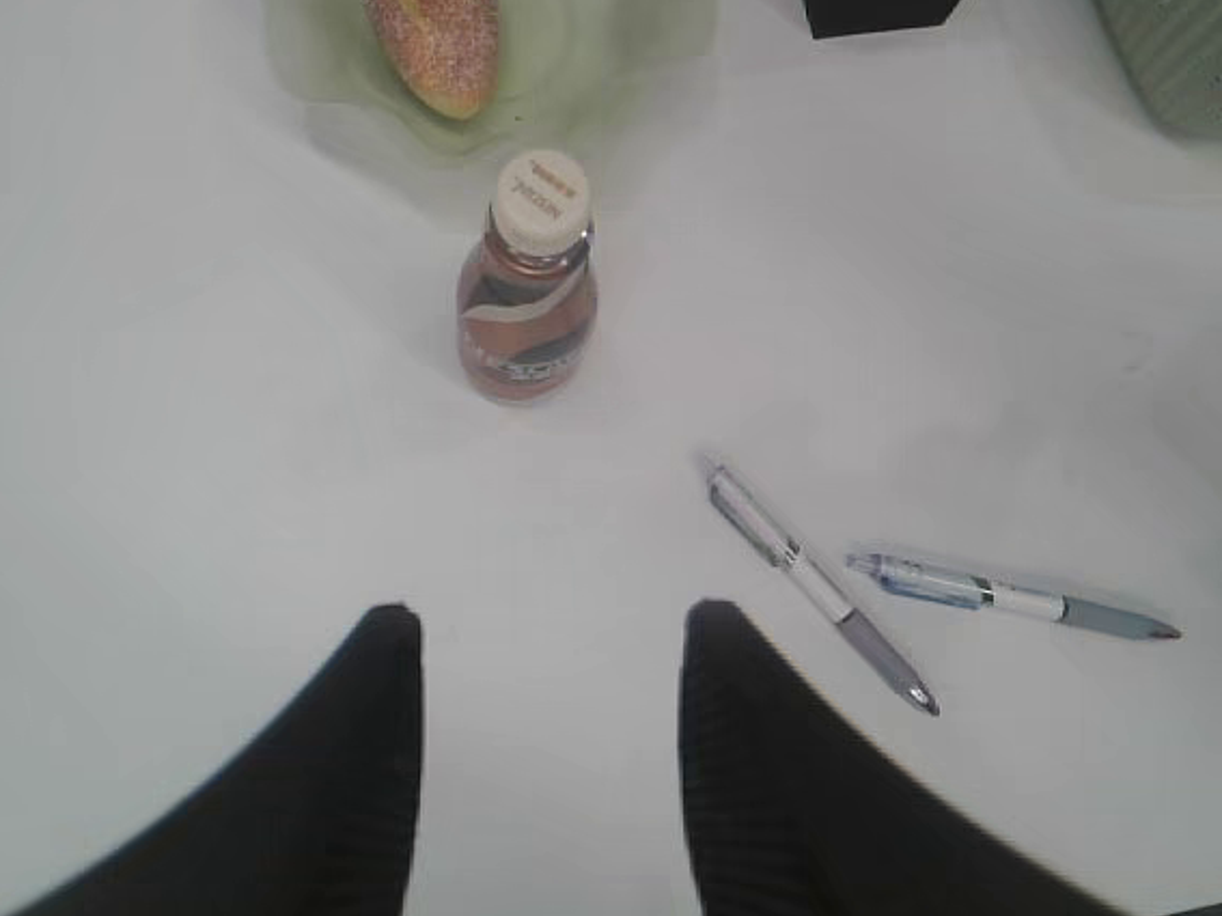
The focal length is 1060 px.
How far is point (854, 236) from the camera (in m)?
0.520
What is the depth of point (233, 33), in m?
0.527
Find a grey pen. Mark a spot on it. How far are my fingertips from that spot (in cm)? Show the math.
Where the fingertips would meet: pixel (553, 679), depth ≈ 12.0 cm
Grey pen: pixel (736, 501), depth ≈ 47.4 cm
Ahead = object depth − fingertip depth = 47.4 − 12.0 = 35.4 cm
Right of the fingertips ≈ 8.8 cm
Down from the fingertips ≈ 1.3 cm
Total distance = √(ahead² + right² + down²) = √(35.4² + 8.8² + 1.3²) = 36.5 cm
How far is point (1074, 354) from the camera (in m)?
0.510
